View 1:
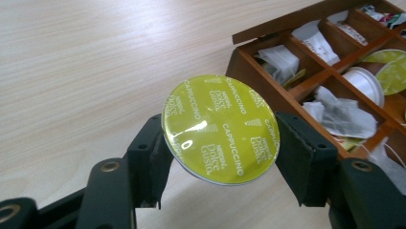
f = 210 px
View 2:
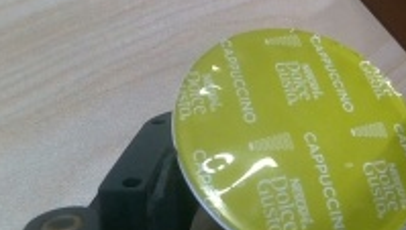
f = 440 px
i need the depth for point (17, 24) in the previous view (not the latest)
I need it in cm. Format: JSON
{"estimate_cm": 23.9}
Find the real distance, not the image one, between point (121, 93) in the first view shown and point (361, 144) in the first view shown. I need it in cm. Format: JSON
{"estimate_cm": 21.1}
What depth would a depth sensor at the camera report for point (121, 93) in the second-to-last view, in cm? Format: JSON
{"estimate_cm": 20.9}
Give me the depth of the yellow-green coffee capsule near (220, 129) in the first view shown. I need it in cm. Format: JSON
{"estimate_cm": 7.7}
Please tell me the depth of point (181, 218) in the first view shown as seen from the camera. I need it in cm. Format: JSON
{"estimate_cm": 15.9}
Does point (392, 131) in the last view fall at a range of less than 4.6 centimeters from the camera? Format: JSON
{"estimate": false}
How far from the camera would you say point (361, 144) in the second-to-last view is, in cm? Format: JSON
{"estimate_cm": 15.2}
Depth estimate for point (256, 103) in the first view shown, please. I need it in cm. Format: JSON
{"estimate_cm": 8.7}
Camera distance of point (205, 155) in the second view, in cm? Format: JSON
{"estimate_cm": 7.6}
